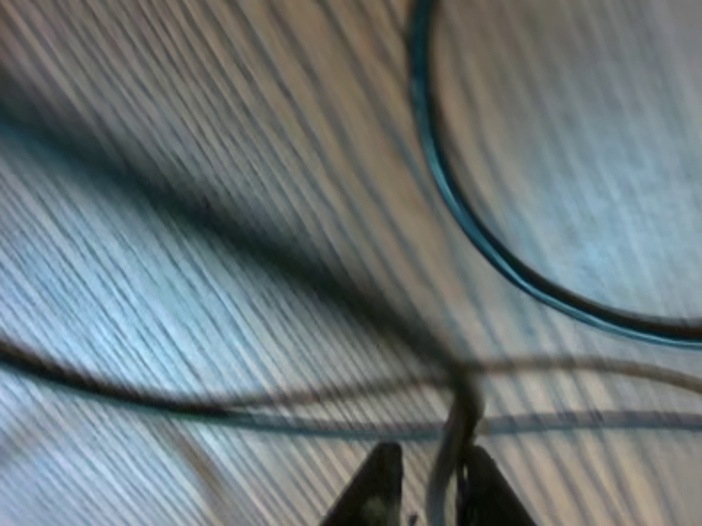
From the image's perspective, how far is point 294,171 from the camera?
0.128m

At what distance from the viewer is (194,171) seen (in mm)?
130

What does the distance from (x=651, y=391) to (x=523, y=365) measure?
3.5 cm

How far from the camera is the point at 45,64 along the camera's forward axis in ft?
0.411

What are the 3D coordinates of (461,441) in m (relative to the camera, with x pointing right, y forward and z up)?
(0.029, 0.150, -0.048)

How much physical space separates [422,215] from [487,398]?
52mm

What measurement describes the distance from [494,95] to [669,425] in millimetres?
100

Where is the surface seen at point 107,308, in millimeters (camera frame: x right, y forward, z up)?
(-56, 145, -11)

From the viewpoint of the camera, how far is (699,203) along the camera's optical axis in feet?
0.396

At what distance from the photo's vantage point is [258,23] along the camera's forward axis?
4.63 inches

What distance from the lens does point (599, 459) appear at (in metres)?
0.149

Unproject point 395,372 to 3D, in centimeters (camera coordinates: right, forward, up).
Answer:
(1.1, 14.5, -2.7)

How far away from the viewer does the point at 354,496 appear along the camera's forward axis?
7.2cm

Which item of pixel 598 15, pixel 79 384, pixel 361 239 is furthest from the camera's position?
pixel 79 384

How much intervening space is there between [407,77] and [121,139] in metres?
0.062

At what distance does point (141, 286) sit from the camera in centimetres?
14.2

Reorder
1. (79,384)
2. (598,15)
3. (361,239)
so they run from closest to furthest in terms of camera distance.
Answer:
(598,15)
(361,239)
(79,384)

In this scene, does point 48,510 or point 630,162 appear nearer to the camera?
point 630,162

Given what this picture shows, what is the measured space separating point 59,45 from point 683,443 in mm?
175

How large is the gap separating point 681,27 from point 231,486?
15.7cm

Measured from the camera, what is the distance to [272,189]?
130 mm

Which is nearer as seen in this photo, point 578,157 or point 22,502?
point 578,157

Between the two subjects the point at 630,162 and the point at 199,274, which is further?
the point at 199,274
